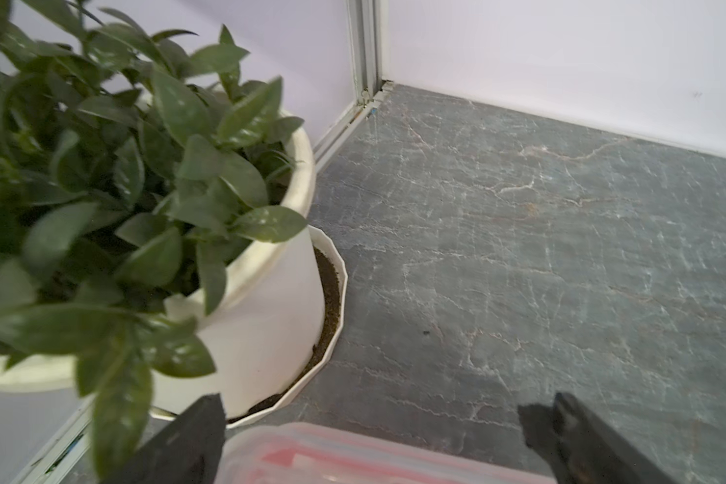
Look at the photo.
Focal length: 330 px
Q1. Shift needed to aim at the plant at (55, 166), excluding any forward motion in cm? A rough figure will do. Spell it out.
A1. Left: nine centimetres, up: six centimetres.

